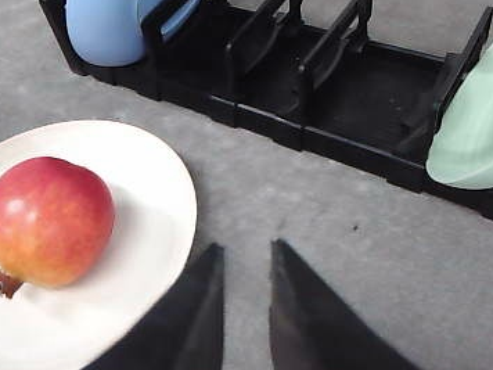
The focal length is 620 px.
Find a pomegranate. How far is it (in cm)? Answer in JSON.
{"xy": [43, 221], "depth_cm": 36.4}
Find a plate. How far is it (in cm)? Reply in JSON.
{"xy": [139, 185], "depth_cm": 44.5}
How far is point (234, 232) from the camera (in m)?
0.42
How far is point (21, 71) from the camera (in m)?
0.58
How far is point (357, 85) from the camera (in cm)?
48.9
